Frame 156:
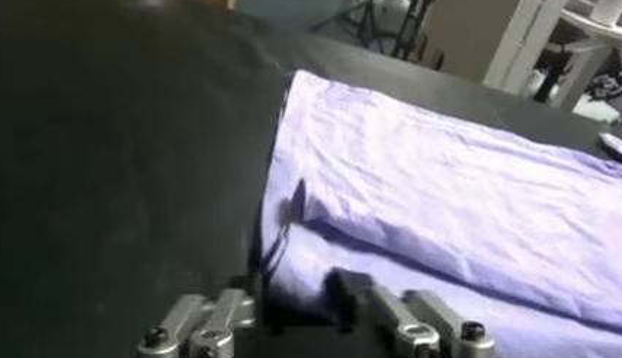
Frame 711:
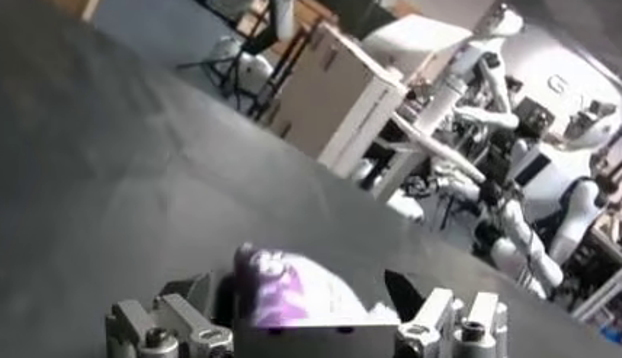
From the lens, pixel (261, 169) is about 19 inches away.
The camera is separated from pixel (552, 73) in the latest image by 278 inches.
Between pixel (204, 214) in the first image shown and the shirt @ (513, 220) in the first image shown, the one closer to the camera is pixel (204, 214) in the first image shown.
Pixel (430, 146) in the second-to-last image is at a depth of 16 inches.
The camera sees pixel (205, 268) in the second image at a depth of 12 inches.
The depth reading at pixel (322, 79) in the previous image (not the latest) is 18 inches.
